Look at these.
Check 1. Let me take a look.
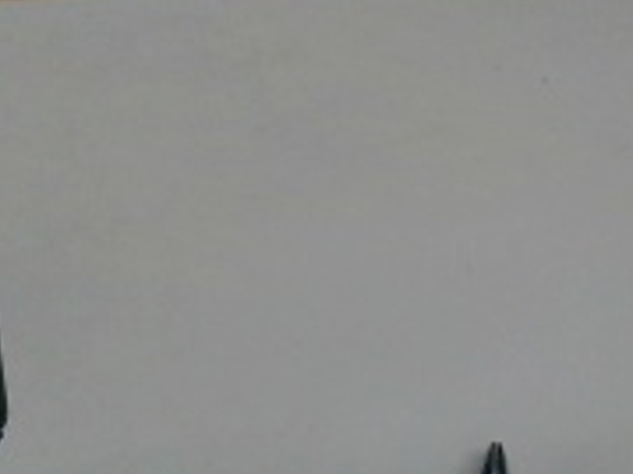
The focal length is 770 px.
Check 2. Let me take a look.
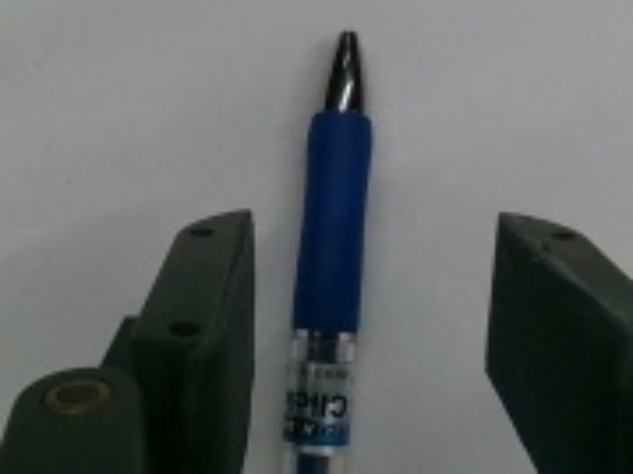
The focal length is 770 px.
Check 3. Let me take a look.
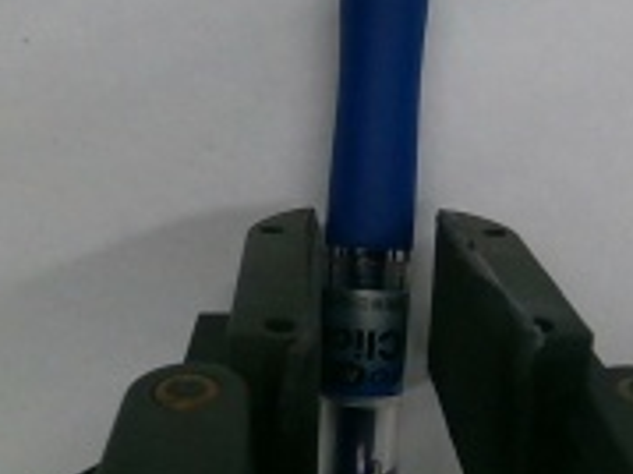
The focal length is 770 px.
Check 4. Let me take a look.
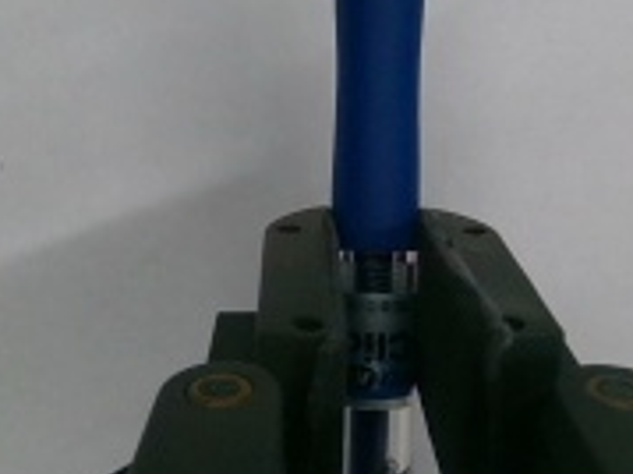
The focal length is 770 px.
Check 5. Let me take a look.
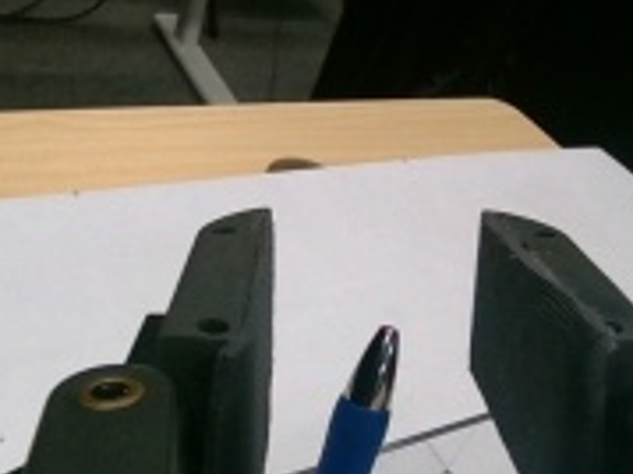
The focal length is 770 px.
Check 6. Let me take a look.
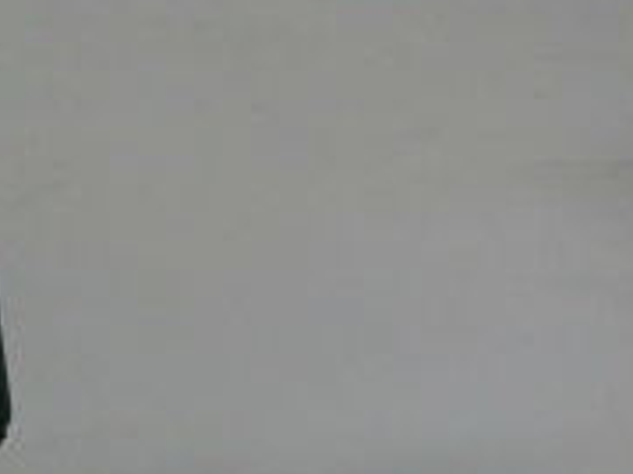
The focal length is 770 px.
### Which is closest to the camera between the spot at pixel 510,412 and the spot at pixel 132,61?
The spot at pixel 510,412

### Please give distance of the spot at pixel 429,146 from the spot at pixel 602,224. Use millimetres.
72 mm

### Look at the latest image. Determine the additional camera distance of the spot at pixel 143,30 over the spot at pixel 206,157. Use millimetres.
55 mm

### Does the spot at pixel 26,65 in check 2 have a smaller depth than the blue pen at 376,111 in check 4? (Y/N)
N

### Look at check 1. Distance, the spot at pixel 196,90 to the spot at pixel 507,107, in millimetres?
135 mm

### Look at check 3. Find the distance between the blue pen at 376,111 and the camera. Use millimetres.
89 mm

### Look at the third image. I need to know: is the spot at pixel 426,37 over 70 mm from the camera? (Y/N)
Y

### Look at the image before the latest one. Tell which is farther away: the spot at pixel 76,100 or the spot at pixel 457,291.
The spot at pixel 76,100

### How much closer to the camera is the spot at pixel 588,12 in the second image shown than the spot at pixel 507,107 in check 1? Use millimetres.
187 mm

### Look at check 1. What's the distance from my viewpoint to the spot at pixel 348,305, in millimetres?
242 mm

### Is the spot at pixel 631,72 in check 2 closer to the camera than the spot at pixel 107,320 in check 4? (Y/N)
N

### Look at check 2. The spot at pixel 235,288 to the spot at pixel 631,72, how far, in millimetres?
100 mm

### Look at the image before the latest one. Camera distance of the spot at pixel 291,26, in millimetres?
2102 mm

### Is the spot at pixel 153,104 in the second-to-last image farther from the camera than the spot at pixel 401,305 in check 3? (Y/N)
Y

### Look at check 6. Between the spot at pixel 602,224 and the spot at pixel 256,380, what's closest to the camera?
The spot at pixel 256,380

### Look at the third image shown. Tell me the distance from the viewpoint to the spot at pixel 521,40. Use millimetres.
109 mm

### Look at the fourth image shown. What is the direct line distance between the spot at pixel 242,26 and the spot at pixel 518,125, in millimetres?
52 mm

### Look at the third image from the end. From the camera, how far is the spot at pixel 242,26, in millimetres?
133 mm

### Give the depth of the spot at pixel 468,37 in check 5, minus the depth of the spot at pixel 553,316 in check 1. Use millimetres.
1094 mm

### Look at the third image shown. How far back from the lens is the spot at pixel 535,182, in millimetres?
109 mm

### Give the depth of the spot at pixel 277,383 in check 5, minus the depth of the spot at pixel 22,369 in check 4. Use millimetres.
187 mm

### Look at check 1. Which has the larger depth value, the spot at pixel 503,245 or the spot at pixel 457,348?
The spot at pixel 503,245

